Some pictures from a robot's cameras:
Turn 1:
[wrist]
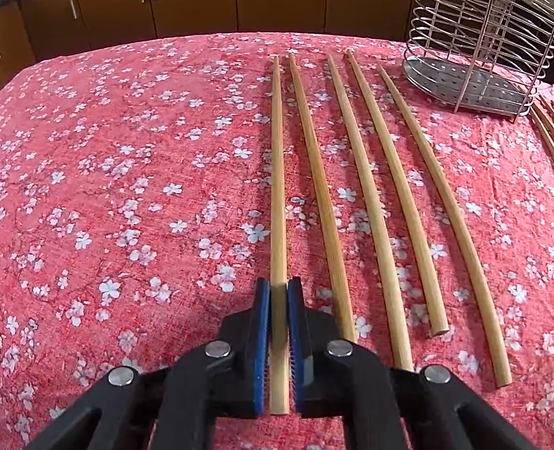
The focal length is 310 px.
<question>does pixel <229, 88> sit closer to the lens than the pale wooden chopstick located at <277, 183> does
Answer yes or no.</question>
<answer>No.</answer>
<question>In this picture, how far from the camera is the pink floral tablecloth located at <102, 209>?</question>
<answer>Approximately 6 in.</answer>
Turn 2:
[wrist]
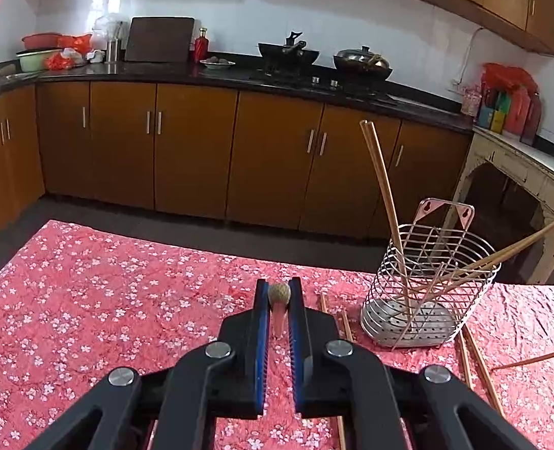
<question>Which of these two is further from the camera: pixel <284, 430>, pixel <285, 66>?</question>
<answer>Pixel <285, 66>.</answer>
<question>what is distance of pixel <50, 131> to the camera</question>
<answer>Approximately 52 in.</answer>
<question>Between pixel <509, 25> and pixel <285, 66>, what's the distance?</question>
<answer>Approximately 56 in.</answer>
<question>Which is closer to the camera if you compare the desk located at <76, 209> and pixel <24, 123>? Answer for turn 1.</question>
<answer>The desk located at <76, 209>.</answer>
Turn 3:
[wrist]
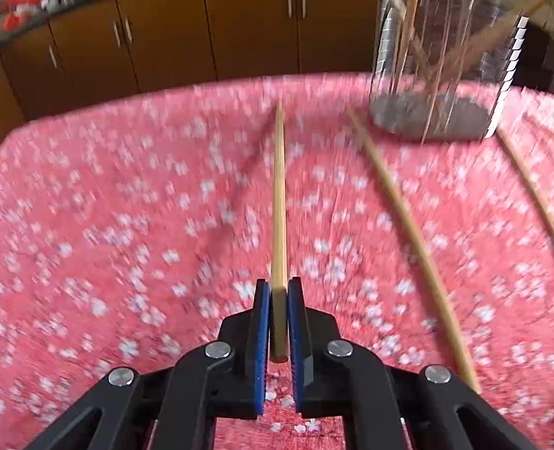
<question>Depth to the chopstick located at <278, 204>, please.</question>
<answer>Approximately 7 in.</answer>
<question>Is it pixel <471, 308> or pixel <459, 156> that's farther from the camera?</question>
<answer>Pixel <459, 156>.</answer>
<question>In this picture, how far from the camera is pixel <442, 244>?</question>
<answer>Approximately 7 in.</answer>
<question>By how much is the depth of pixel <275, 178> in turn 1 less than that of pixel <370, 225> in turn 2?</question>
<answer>57 in.</answer>
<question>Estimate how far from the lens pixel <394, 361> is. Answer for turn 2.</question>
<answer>Approximately 13 in.</answer>
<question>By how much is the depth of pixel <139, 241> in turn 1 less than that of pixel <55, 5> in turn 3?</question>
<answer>40 in.</answer>
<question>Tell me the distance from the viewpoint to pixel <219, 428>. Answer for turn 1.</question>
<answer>Approximately 4 in.</answer>
